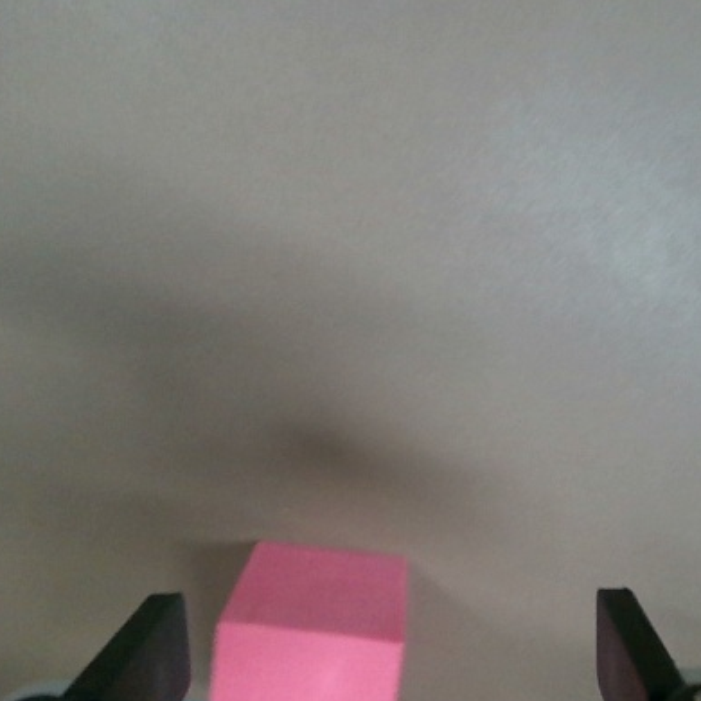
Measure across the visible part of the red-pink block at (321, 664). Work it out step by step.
Real size ~ 5.7 cm
Edges: (215, 656), (399, 670)
Size in pixels = sqrt((399 - 215)**2 + (670 - 656)**2) = 185 px
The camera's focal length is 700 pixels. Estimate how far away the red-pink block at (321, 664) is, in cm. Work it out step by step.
Distance = focal length * real size / size in pixels = 700 * 5.7 / 185 = 21.6 cm
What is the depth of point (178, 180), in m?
0.25
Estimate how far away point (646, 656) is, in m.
0.12
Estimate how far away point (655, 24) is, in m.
0.25
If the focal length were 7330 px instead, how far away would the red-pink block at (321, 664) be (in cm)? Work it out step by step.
Distance = focal length * real size / size in pixels = 7330 * 5.7 / 185 = 225.8 cm
